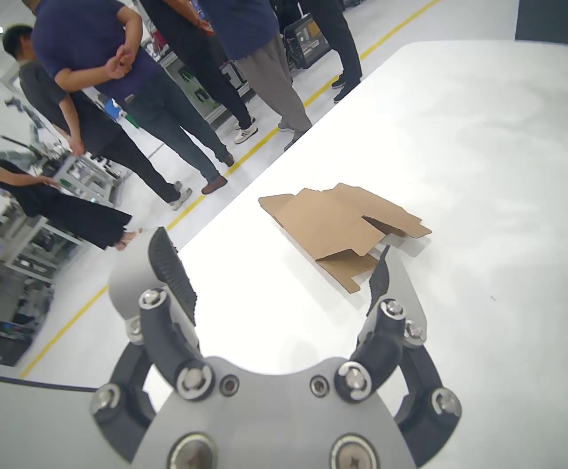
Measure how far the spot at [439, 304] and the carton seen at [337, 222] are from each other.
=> 141 millimetres
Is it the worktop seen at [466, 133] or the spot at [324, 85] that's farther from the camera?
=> the spot at [324, 85]
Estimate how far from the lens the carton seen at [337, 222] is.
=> 271 millimetres
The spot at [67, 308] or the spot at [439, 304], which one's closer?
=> the spot at [439, 304]
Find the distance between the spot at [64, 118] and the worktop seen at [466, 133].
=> 2286 millimetres
